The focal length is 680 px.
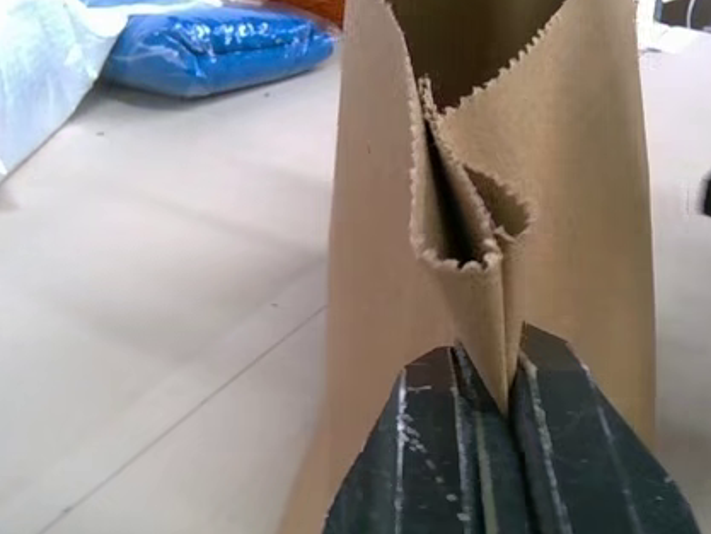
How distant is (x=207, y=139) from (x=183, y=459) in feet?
0.819

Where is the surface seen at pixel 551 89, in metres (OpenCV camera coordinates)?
(0.027, -0.025, 0.094)

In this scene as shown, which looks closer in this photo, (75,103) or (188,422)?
(188,422)

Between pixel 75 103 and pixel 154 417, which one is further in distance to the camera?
pixel 75 103

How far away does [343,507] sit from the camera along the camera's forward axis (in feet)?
0.197

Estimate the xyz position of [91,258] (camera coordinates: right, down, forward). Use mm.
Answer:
(-118, -3, 315)

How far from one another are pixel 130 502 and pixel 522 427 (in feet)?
0.552

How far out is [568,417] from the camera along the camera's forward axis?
0.210 ft

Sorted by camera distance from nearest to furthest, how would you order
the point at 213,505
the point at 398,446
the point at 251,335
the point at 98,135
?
the point at 398,446 → the point at 213,505 → the point at 251,335 → the point at 98,135

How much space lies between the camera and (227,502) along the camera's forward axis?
19.9 cm

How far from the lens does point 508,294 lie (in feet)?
0.232

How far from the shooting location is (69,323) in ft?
0.900

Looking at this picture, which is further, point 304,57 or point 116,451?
point 304,57

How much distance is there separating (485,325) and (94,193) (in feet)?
1.102

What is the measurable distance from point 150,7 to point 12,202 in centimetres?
17.0

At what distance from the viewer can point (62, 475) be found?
8.30 inches

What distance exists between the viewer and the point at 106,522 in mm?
196

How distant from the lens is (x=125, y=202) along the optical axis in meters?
0.358

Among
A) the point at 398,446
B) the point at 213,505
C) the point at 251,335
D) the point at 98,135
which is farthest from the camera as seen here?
the point at 98,135

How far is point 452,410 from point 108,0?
481 millimetres

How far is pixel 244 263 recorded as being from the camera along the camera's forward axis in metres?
0.306

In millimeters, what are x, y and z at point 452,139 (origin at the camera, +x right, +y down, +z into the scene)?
(11, -14, 76)
